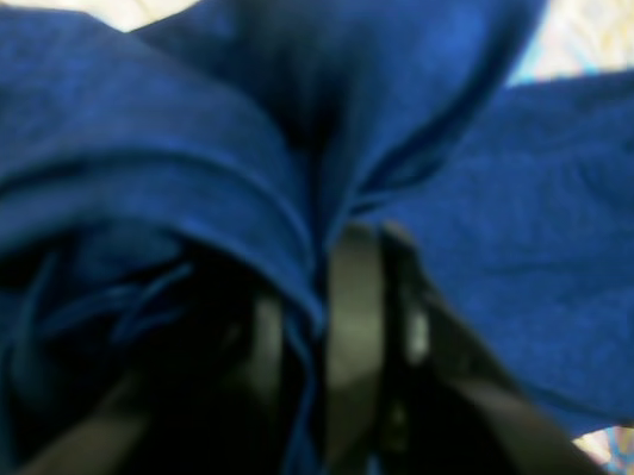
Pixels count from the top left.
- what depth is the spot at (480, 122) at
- Roughly 237 mm
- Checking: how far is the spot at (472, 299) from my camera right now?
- Roughly 229 mm
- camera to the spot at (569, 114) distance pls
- Roughly 258 mm
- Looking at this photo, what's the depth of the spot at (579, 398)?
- Roughly 239 mm
